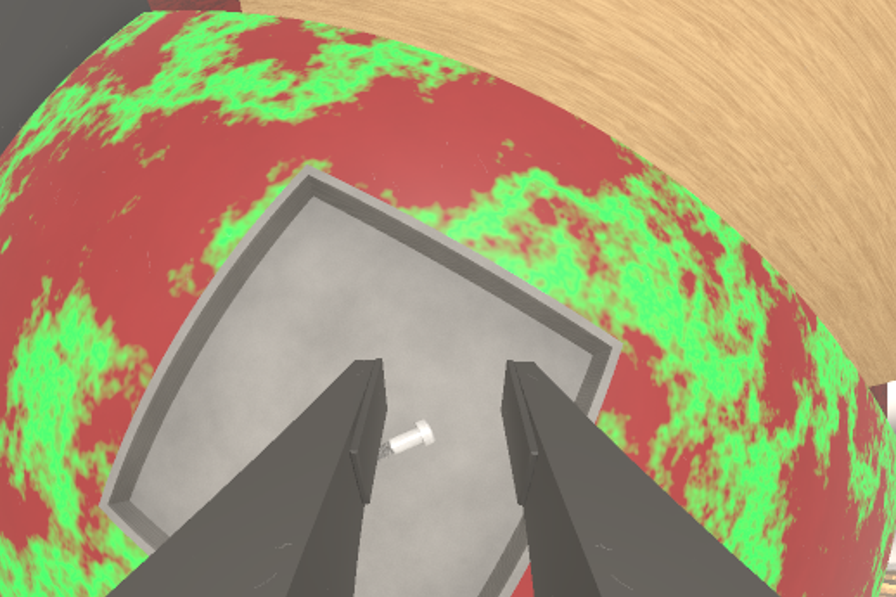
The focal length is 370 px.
Relative to the gripper, the bolt is on the left.
Along the gripper's own axes, the spot at pixel (293,78) is offset from the fingertips by 12.5 centimeters to the left, 13.6 centimeters up and 22.1 centimeters forward.
The arm's lateral step to align the jaws with the spot at pixel (239,87) is 17.1 centimeters to the left.
The approach-axis offset between the TCP and the tray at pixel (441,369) is 7.7 centimeters.
